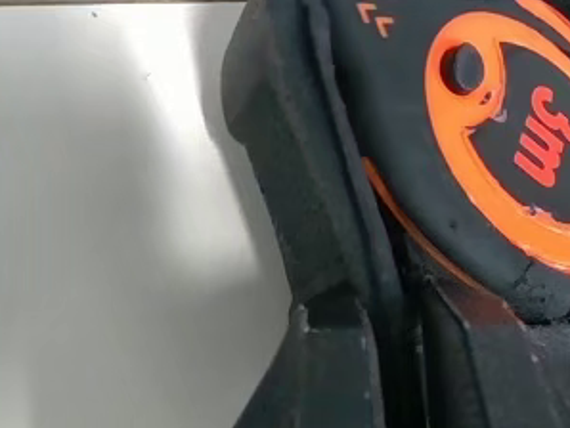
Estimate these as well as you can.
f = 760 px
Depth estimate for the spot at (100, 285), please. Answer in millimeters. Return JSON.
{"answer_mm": 111}
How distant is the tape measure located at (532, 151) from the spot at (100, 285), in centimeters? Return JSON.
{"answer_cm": 6.5}
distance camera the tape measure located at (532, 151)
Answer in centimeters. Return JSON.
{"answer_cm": 10.8}
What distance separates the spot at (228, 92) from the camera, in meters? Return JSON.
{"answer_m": 0.115}
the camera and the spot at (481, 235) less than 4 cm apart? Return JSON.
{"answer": false}
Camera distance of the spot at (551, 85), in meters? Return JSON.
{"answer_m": 0.119}
